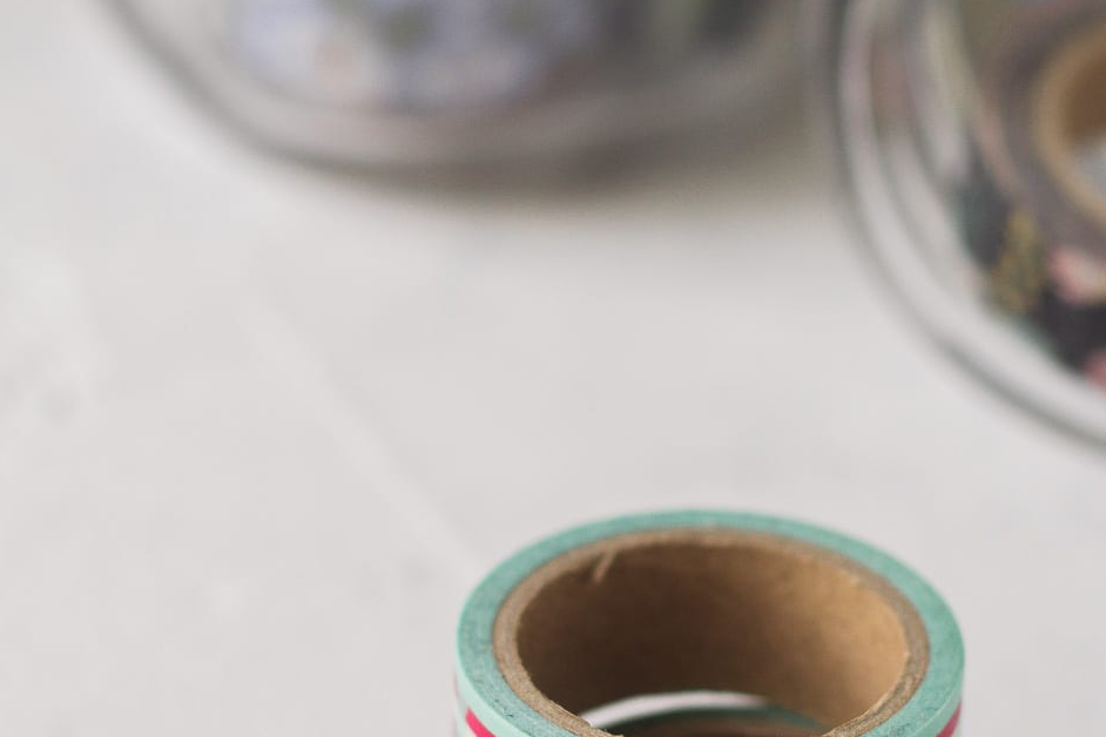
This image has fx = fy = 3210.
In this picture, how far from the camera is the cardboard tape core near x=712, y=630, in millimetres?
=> Approximately 267 millimetres.
